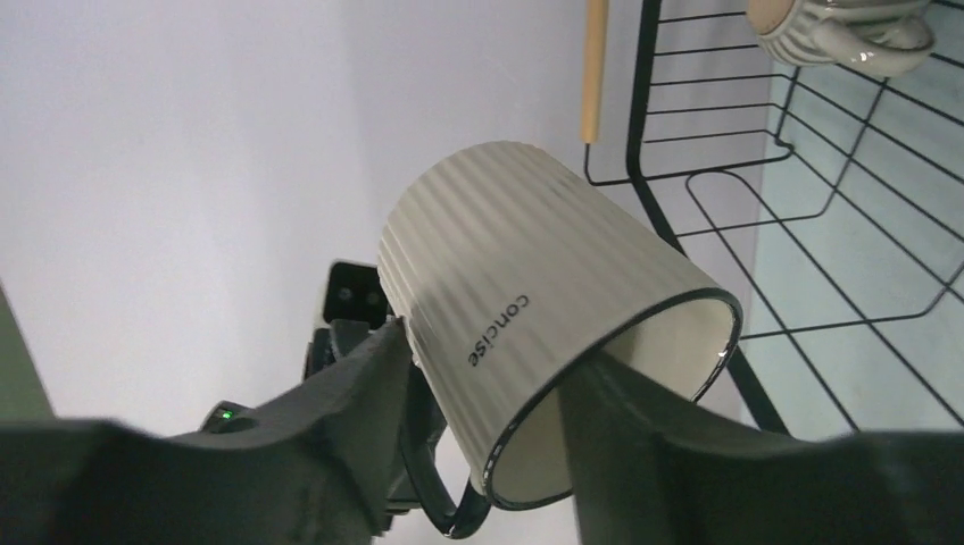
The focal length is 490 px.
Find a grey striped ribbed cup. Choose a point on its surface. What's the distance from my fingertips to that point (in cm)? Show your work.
Where the fingertips would meet: at (480, 328), depth ≈ 14.9 cm
Grey striped ribbed cup: at (533, 281), depth ≈ 12.5 cm
Ahead = object depth - fingertip depth = 12.5 - 14.9 = -2.4 cm
Right of the fingertips ≈ 1.4 cm
Down from the fingertips ≈ -1.5 cm
Straight-line distance = √(ahead² + right² + down²) = √((-2.4)² + 1.4² + (-1.5)²) = 3.2 cm
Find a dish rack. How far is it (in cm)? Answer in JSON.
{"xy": [848, 360], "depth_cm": 41.0}
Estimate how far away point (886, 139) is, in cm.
35.6
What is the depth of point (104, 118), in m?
0.550
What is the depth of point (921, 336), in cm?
33.7
